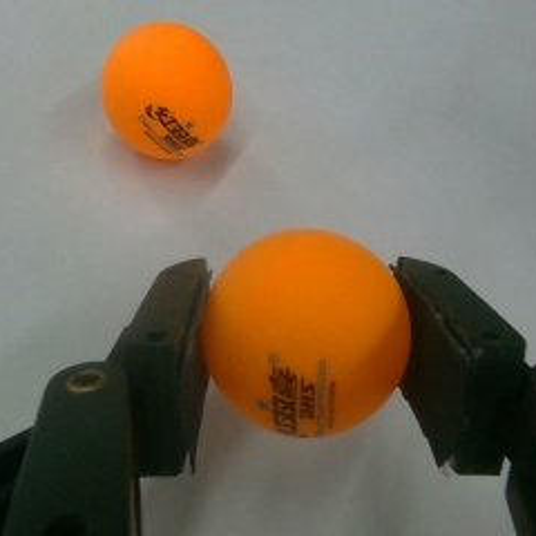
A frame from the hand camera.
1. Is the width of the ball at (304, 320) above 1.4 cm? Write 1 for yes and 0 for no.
1
